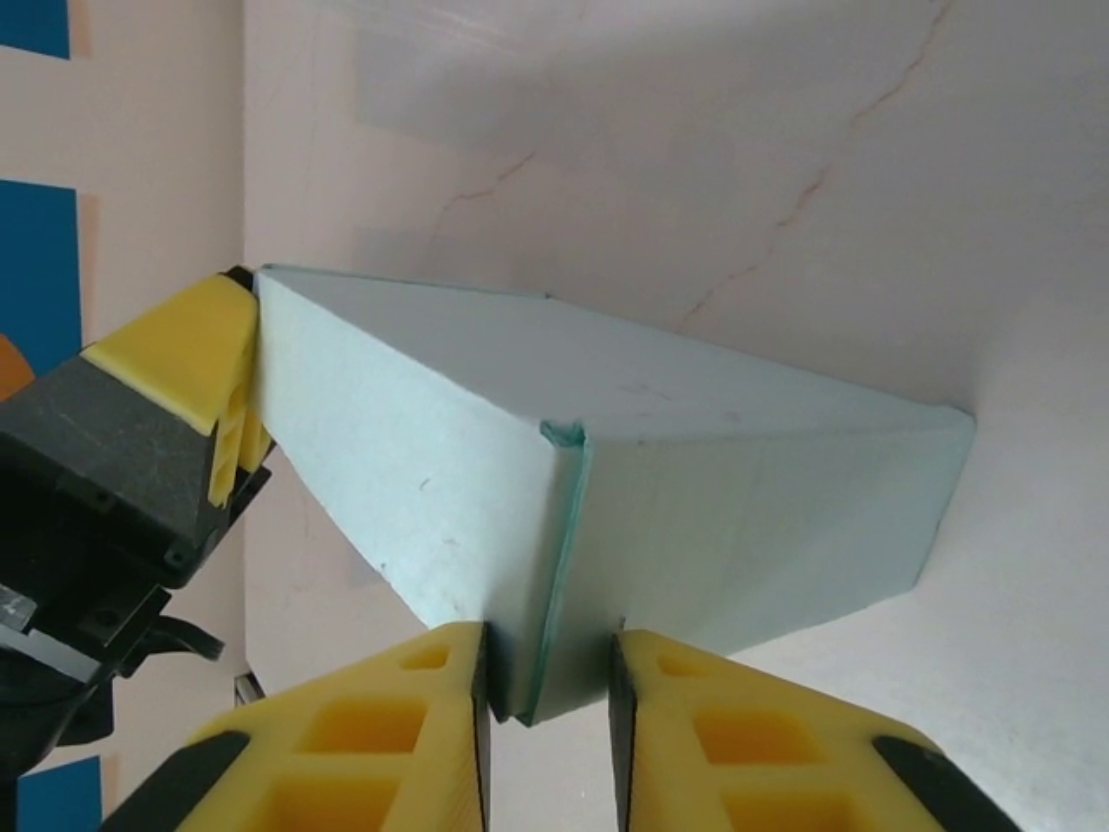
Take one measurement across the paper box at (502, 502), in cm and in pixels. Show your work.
Actual size ~ 14.1 cm
Opposite edges: (275, 441), (872, 603)
Apparent size = sqrt((872 - 275)**2 + (603 - 441)**2) = 619 px
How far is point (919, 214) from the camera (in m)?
0.143
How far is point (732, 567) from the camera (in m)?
0.101
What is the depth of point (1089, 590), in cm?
12.1
